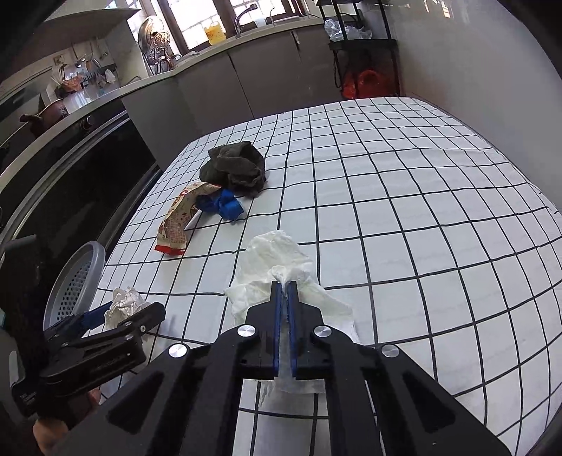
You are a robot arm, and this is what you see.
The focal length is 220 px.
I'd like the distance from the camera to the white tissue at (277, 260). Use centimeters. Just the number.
13.9
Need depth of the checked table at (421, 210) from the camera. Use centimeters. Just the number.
17.9
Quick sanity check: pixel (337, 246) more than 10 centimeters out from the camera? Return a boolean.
True
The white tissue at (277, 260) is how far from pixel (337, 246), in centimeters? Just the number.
6.6
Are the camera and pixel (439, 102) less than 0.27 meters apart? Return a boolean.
False
